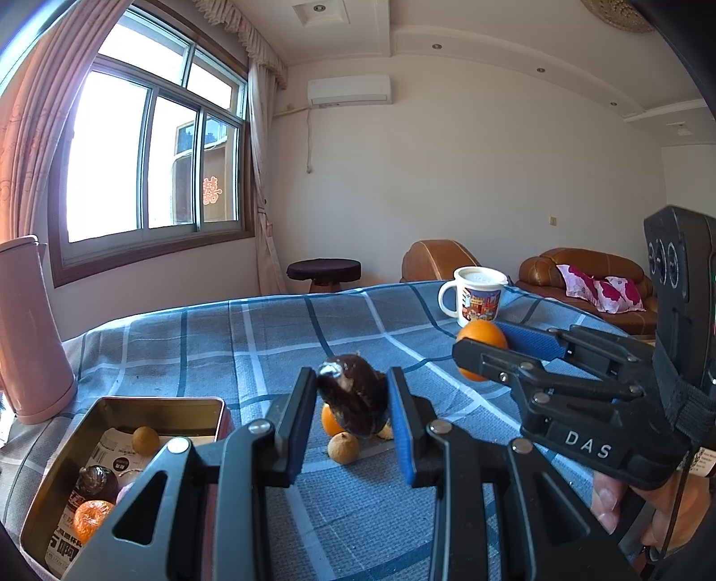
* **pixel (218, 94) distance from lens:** 1.6m
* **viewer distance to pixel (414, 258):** 1.8m
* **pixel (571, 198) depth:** 2.2m
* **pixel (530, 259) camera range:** 2.3m
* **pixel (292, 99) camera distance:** 2.2m
